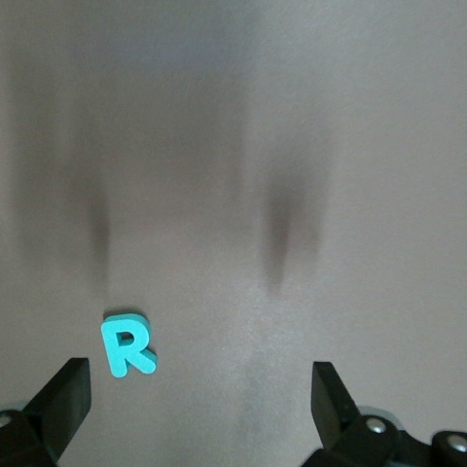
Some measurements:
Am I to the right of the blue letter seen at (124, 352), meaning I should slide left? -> yep
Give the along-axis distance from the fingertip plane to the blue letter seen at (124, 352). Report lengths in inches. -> Roughly 1.6 inches.
